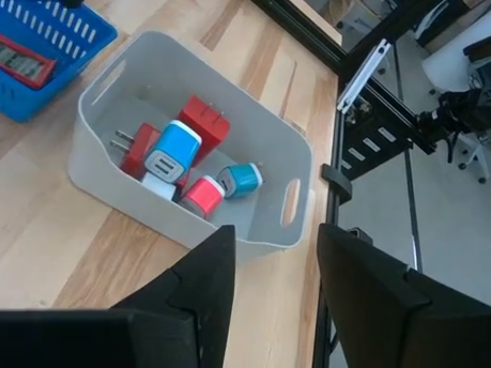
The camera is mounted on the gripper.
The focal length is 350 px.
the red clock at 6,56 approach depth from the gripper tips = 20.4cm
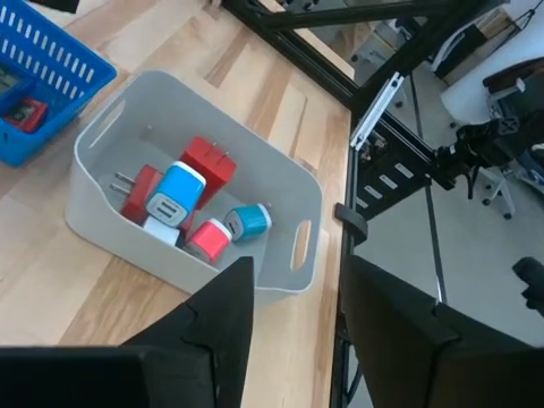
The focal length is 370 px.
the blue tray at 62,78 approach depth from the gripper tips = 24.7cm
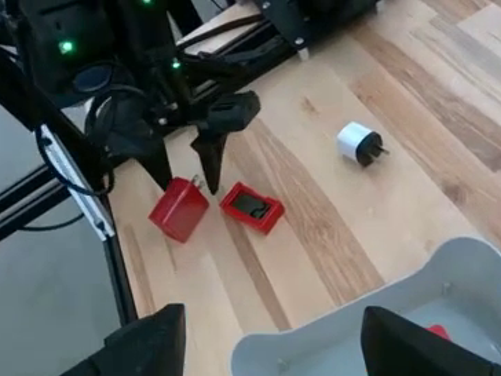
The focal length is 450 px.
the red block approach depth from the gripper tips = 36.6cm
